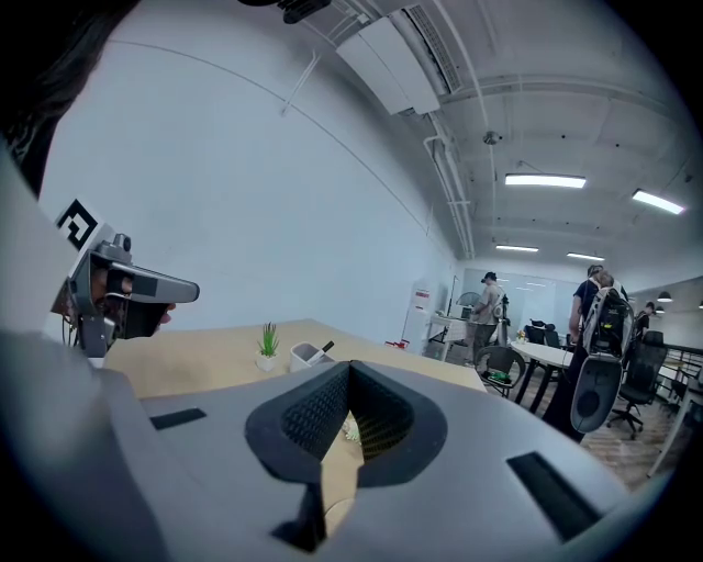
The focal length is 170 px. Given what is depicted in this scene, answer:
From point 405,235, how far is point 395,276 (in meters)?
0.587

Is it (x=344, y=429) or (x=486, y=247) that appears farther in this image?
(x=486, y=247)

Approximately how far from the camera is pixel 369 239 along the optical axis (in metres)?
1.564

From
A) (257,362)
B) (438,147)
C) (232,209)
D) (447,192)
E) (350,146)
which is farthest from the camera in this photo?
(447,192)

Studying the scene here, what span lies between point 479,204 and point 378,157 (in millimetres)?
3663

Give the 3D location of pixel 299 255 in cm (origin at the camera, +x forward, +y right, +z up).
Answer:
(104.3, -32.6, 16.3)

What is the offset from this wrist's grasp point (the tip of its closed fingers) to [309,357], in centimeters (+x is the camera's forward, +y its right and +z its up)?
(35.5, -11.4, -17.7)

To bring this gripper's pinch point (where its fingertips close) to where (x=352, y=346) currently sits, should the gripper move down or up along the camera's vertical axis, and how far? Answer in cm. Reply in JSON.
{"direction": "down", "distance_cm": 26.2}

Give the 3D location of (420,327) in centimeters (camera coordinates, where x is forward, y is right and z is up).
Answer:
(235.3, 106.8, -71.8)

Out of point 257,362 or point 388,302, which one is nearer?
point 257,362

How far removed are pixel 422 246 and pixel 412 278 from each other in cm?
62.4

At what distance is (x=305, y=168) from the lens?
0.983 metres

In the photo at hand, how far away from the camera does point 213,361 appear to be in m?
0.361

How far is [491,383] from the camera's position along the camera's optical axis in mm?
1307

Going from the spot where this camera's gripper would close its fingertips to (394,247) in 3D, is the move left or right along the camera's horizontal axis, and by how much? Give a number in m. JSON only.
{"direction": "right", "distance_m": 0.551}

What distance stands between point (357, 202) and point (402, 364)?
1296 millimetres

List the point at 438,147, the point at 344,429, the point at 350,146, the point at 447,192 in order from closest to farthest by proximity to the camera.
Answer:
the point at 344,429 < the point at 350,146 < the point at 438,147 < the point at 447,192

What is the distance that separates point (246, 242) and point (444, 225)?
13.501ft

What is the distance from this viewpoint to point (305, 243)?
42.11 inches

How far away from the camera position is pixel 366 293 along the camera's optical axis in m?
1.618

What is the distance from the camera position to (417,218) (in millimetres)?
2405

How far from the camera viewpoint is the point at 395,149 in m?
1.795

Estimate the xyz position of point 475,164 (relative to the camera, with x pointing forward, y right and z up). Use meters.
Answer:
(2.346, 2.414, 2.243)

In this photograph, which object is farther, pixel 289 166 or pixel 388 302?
pixel 388 302

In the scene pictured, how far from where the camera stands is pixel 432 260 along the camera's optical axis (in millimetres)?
3090

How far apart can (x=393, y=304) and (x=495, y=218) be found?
13.897 feet

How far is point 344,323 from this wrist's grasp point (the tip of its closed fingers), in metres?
1.367
